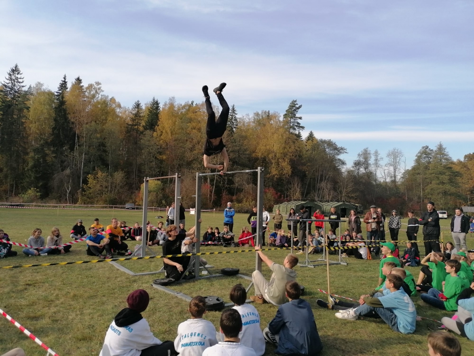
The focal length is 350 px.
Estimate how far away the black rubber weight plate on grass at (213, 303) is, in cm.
581.2
